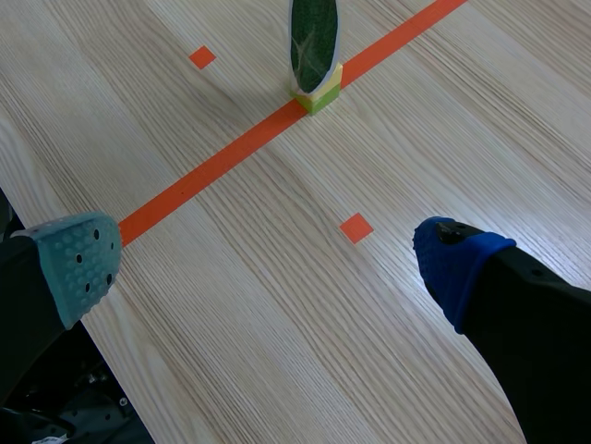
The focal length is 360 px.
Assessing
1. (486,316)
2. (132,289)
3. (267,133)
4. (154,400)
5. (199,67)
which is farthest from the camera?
(199,67)

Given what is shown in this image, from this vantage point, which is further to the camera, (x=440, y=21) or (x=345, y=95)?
(x=440, y=21)

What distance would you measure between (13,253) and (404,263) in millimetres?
250

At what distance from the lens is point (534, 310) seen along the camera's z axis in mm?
72

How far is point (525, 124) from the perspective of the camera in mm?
314

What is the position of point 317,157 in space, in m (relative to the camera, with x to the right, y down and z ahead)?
(0.014, -0.053, 0.308)

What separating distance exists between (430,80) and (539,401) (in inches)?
12.35

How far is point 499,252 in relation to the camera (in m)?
0.09

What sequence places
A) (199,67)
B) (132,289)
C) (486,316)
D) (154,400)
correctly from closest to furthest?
(486,316) < (154,400) < (132,289) < (199,67)

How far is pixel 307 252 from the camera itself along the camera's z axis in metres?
0.28

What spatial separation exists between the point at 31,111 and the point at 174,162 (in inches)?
5.85

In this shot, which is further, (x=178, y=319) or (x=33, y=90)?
(x=33, y=90)

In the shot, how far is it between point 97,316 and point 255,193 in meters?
0.15

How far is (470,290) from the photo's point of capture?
0.298ft

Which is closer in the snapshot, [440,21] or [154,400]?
[154,400]

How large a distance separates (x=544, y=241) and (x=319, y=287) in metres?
0.18

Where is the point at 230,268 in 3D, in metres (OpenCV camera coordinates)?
(-0.055, 0.038, 0.281)

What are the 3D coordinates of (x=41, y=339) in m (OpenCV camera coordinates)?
(-0.059, 0.027, 0.080)

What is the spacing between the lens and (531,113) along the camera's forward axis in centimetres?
31.8

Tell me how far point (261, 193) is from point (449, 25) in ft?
0.82

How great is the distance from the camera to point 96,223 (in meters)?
0.10

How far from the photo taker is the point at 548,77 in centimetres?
32.8

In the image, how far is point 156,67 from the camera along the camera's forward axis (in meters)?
0.34
